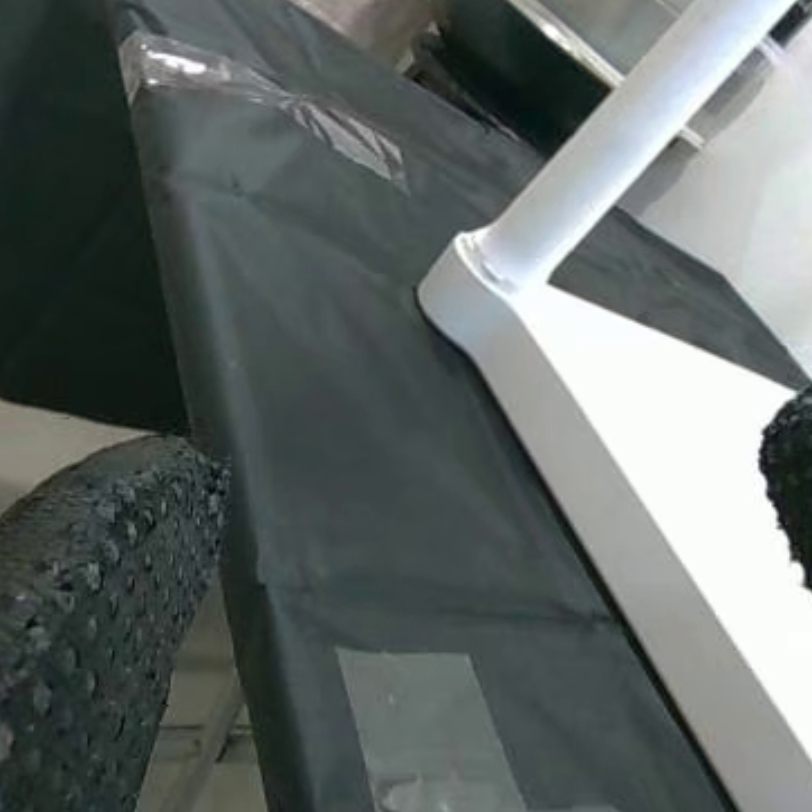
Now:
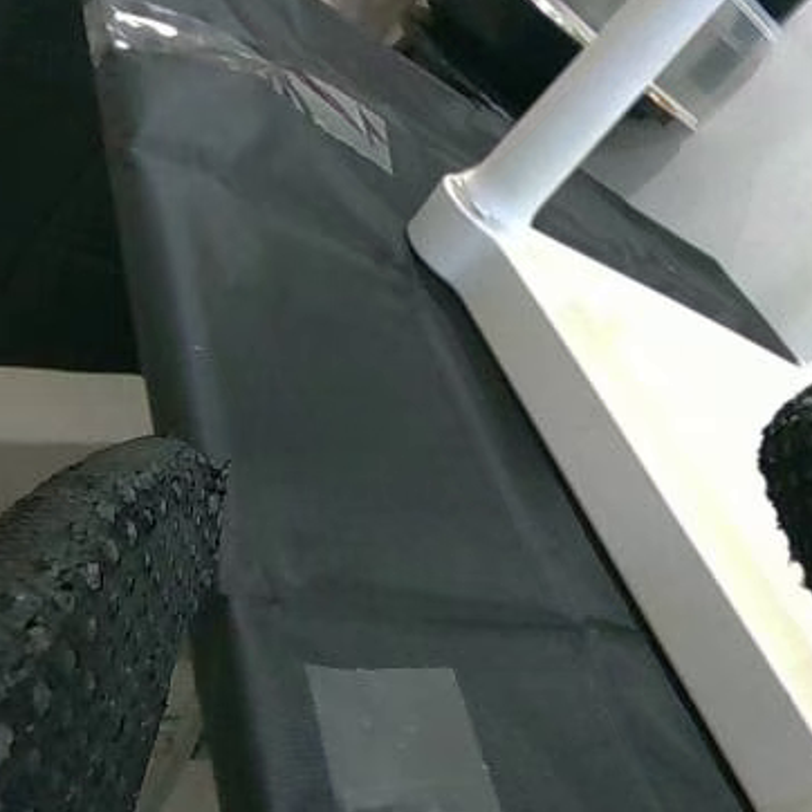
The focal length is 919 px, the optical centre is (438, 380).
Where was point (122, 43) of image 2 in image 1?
[154, 80]
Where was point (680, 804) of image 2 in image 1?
[683, 784]
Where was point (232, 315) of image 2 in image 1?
[261, 331]
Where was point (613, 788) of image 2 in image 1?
[619, 767]
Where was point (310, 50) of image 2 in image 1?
[328, 81]
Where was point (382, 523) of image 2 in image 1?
[402, 522]
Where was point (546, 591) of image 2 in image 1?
[556, 587]
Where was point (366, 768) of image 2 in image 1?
[392, 739]
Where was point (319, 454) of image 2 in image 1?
[344, 458]
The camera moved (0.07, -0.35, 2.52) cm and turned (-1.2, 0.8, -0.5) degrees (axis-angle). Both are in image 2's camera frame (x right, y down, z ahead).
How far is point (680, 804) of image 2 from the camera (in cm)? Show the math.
Match in image 1: (683, 784)
Lens distortion: small
Without the rotation = (683, 784) rotated by (1.2, -0.8, 0.5) degrees = (664, 762)
Parallax in y = 762 - 804 = -42 px
Pixels from centre = 762 - 380 = 382 px
Depth = (focal length * move down - pixels from centre * move ahead) / parallax = (919 * (-0.35) - 382 * 2.52) / (-42) = (-321.65 - 962.64) / (-42) = -1284.29 / (-42) = 30.6 cm
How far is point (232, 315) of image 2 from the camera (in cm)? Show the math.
Match in image 1: (261, 331)
Lens distortion: small
Without the rotation = (261, 331) rotated by (1.2, -0.8, 0.5) degrees = (248, 310)
Parallax in x = 248 - 232 = 16 px
Pixels from centre = 248 - 438 = -190 px
Depth = (focal length * move right - pixels from centre * move ahead) / parallax = (919 * 0.07 - (-190) * 2.52) / 16 = (64.33 - (-478.8)) / 16 = 543.13 / 16 = 33.9 cm
